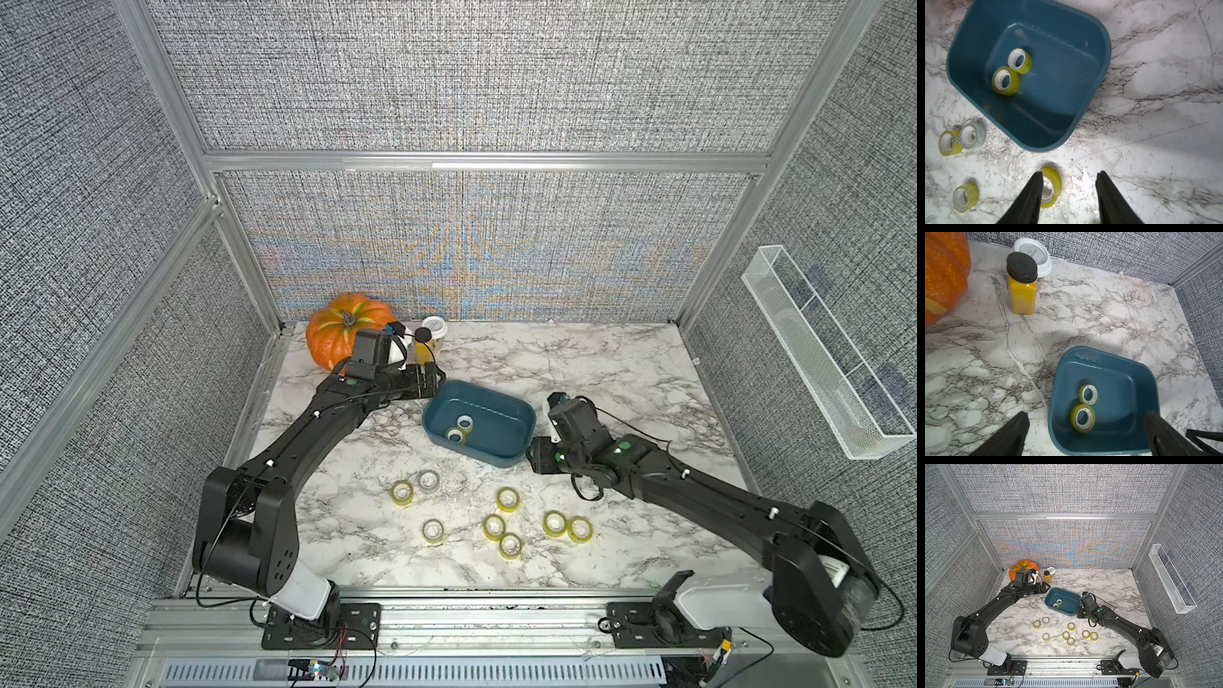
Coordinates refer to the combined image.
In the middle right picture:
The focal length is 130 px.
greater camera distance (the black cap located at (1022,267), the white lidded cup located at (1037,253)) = white lidded cup
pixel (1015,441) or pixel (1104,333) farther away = pixel (1104,333)
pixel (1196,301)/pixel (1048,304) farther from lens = pixel (1196,301)
